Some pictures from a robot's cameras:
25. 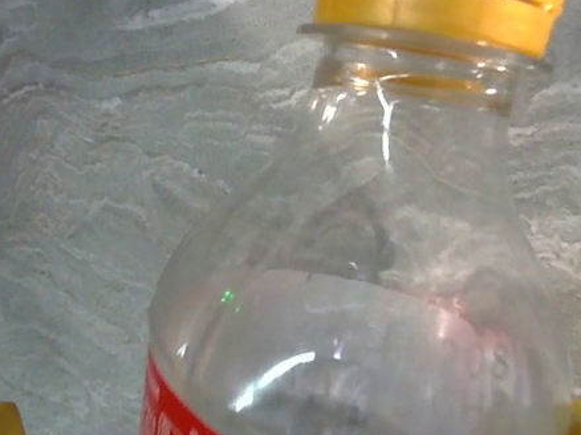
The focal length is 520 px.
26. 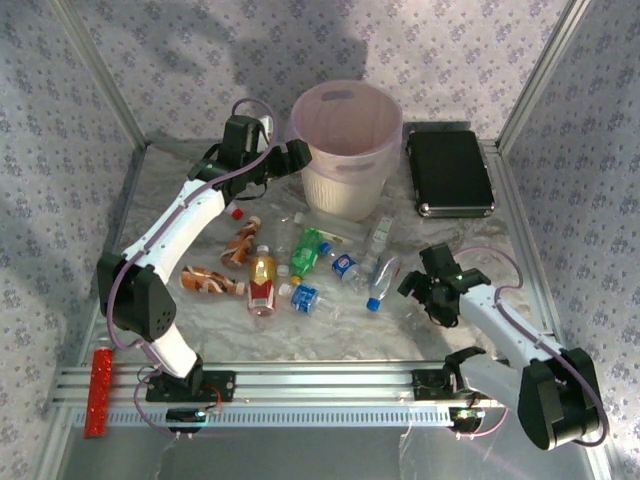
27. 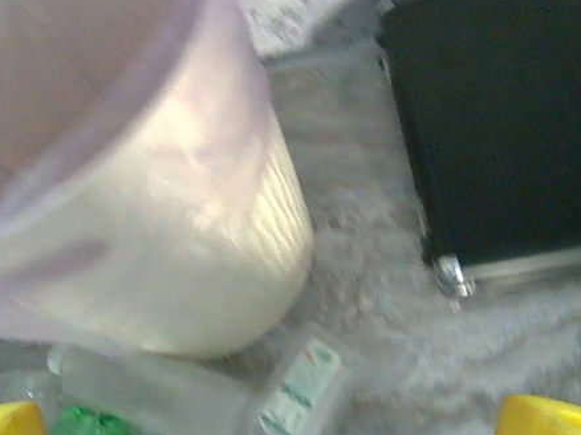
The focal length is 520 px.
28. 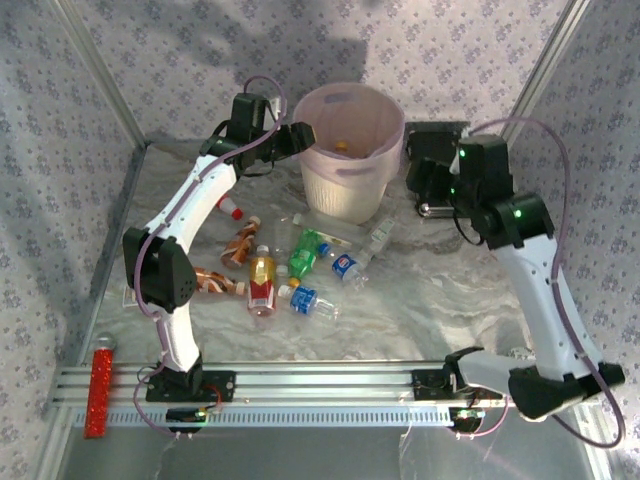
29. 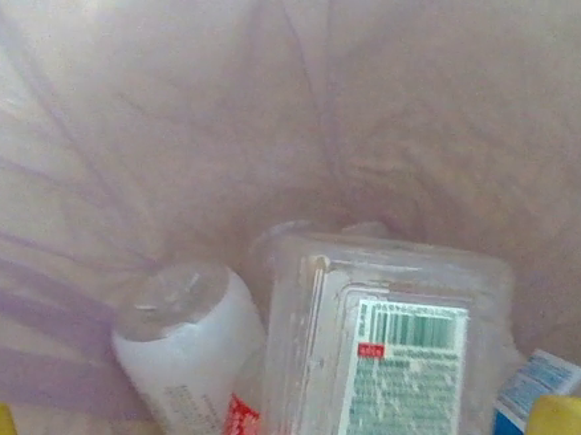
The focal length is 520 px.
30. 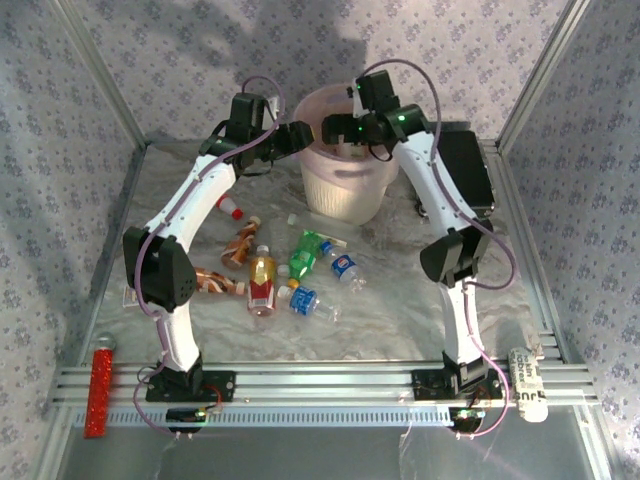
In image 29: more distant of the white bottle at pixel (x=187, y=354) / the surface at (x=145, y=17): The white bottle at pixel (x=187, y=354).
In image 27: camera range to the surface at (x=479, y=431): 39 centimeters.
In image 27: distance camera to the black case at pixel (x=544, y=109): 43 centimeters.
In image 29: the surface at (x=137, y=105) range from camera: 19 centimeters.
